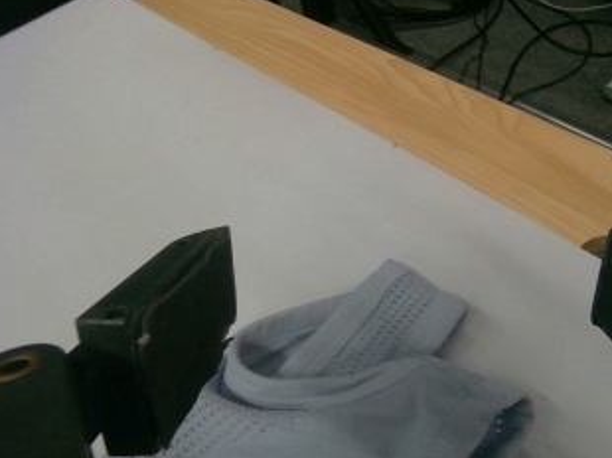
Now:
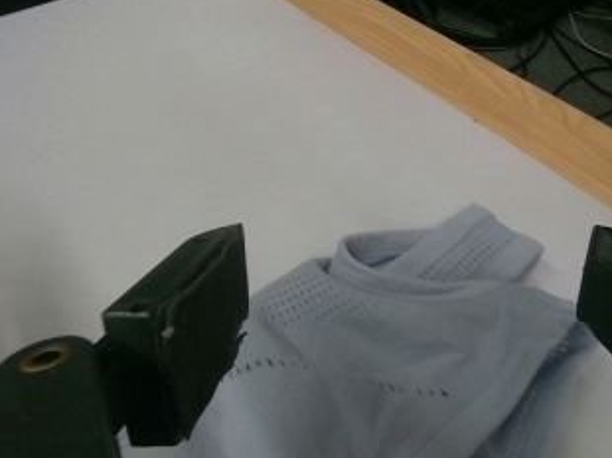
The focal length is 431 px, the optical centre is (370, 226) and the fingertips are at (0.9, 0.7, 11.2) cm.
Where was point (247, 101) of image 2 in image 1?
[146, 162]
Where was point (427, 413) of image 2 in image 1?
out of view
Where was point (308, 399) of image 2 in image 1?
out of view
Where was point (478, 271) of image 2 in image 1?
[396, 345]
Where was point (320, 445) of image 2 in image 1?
out of view
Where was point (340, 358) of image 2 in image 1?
out of view
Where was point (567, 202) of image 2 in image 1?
[499, 234]
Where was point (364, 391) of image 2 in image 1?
out of view
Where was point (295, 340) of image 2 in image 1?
out of view
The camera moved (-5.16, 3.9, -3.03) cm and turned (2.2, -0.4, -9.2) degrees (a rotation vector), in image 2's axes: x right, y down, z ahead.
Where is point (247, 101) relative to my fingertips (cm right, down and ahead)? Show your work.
In image 1: (146, 162)
Lens distortion: small
Corrected for the turn = (146, 162) rotated by (-2.2, 0.4, 9.2) degrees = (163, 145)
Disparity in x = 163 - 247 = -84 px
Pixels from centre = 163 - 370 = -207 px
Depth = (focal length * move right - pixels from centre * move ahead) / disparity = (431 * (-5.16) - (-207) * (-3.03)) / (-84) = (-2223.96 - 627.21) / (-84) = -2851.17 / (-84) = 33.9 cm
Right of the camera = (x - centre x) * depth / focal length = (247 - 370) * 33.9 / 431 = -9.7 cm
Down from the camera = (y - centre y) * depth / focal length = (101 - 226) * 33.9 / 431 = -9.8 cm
From the fingertips = (right, down, depth) - fingertips = (-9.7, -9.8, 33.9) - (0.9, 0.7, 11.2) = (-10.6, -10.5, 22.7) cm
Between the fingers? no
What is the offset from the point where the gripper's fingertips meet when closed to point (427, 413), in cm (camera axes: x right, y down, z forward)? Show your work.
In image 1: out of view, so can't triangulate
Estimated depth: about 17.9 cm
Right of the camera = (x - centre x) * depth / focal length = (427 - 370) * 17.9 / 431 = 2.4 cm
Down from the camera = (y - centre y) * depth / focal length = (413 - 226) * 17.9 / 431 = 7.8 cm
From the fingertips = (right, down, depth) - fingertips = (2.4, 7.8, 17.9) - (0.9, 0.7, 11.2) = (1.5, 7.1, 6.7) cm
Between the fingers? no
